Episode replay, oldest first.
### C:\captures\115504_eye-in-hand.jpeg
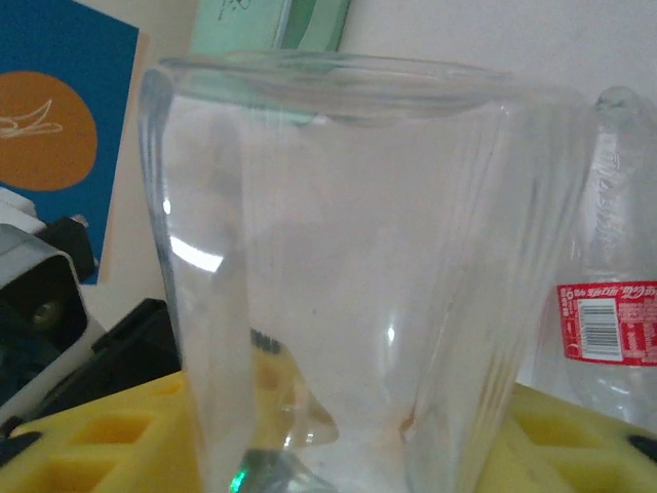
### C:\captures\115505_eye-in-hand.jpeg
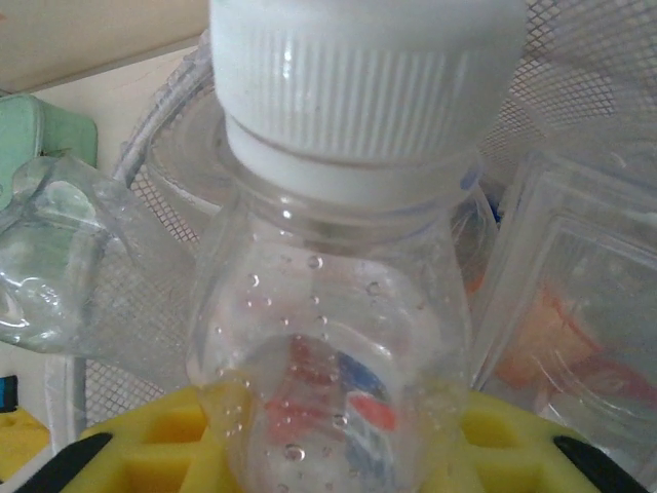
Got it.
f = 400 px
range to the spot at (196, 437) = 7.2 cm
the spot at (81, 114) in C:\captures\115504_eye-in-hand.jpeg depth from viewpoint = 58.6 cm
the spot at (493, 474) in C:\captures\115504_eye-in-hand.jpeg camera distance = 6.8 cm
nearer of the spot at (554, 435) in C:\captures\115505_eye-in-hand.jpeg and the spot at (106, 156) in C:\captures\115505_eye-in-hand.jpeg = The spot at (554, 435) in C:\captures\115505_eye-in-hand.jpeg
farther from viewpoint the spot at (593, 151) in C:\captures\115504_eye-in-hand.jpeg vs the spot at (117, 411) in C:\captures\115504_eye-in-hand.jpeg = The spot at (593, 151) in C:\captures\115504_eye-in-hand.jpeg
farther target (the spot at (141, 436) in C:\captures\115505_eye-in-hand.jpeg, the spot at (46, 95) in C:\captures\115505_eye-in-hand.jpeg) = The spot at (46, 95) in C:\captures\115505_eye-in-hand.jpeg
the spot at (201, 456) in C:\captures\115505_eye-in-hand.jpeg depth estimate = 5.8 cm
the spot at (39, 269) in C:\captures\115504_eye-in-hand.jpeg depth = 11.2 cm
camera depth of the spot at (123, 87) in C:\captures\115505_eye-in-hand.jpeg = 59.1 cm
